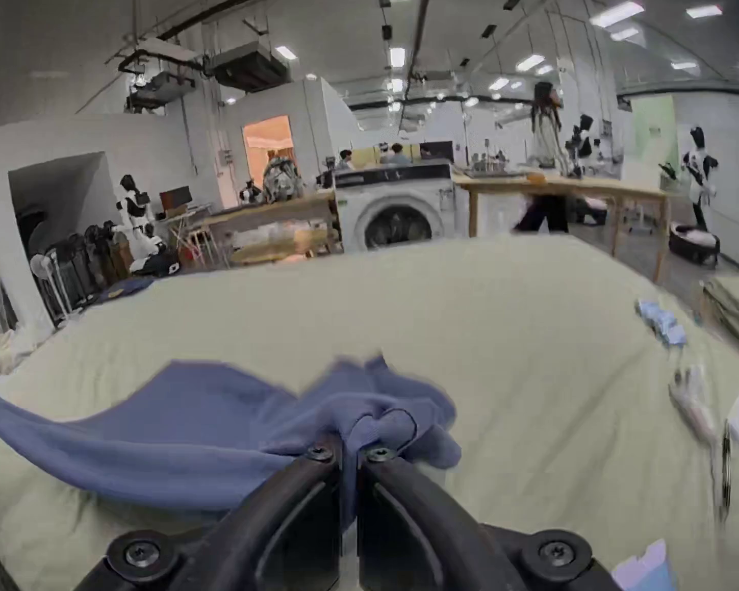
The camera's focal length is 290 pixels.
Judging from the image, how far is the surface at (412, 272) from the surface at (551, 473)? 600 mm.
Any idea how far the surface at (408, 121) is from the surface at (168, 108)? 6089 mm.
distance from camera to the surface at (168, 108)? 4509 mm.
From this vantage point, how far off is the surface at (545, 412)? 297 mm.
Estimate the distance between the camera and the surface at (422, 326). 521 mm.
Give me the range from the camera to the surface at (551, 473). 224 mm.
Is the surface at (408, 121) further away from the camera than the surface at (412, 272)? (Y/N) Y.
